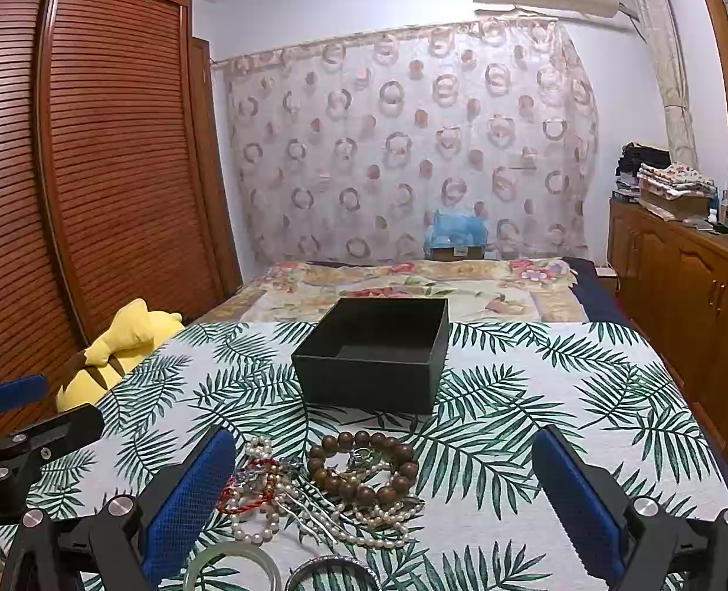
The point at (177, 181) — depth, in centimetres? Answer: Around 124.1 centimetres
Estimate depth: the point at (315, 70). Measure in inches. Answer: Around 77.0 inches
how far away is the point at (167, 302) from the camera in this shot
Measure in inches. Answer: Around 47.3 inches
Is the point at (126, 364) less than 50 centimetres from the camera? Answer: No
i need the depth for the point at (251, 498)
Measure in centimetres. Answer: Around 24.3 centimetres
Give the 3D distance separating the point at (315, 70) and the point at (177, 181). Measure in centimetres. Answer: Around 126.9 centimetres
